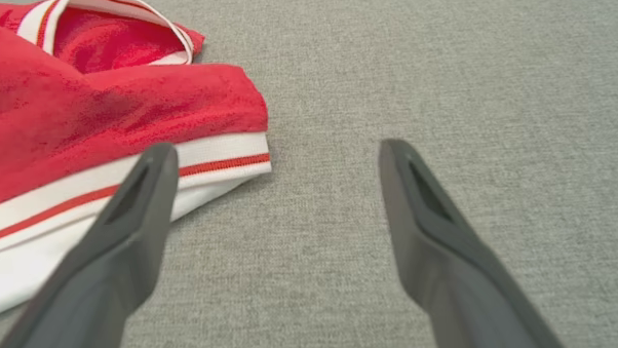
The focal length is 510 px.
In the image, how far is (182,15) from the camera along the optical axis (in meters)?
0.319

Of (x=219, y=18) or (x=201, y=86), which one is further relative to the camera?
(x=219, y=18)

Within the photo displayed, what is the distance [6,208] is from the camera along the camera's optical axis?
183 millimetres

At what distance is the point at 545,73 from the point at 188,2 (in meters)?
0.225

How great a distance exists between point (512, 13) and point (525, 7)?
0.012 meters

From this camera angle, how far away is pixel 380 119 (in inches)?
9.23

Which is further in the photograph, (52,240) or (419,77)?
(419,77)

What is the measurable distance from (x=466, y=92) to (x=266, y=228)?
120mm

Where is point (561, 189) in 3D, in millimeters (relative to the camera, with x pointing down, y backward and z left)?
(5, -204, -95)

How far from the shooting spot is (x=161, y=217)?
0.303ft

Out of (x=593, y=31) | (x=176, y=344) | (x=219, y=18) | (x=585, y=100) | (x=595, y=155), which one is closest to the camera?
(x=176, y=344)

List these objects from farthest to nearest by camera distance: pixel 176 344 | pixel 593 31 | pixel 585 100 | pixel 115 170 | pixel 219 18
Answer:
1. pixel 219 18
2. pixel 593 31
3. pixel 585 100
4. pixel 115 170
5. pixel 176 344

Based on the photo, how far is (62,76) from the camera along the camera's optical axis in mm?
181

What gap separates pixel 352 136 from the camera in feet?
0.745

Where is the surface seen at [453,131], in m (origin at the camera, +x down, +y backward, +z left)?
(-0.019, -0.227, -0.062)

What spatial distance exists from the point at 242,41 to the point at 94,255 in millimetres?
230

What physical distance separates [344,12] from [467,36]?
0.074 metres

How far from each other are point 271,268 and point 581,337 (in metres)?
0.098

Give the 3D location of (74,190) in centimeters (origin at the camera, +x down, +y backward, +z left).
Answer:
(0.7, -18.6, 8.9)

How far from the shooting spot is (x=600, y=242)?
0.188 meters

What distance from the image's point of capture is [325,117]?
237 millimetres

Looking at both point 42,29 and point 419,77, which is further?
point 419,77

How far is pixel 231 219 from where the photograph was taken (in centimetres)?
19.8
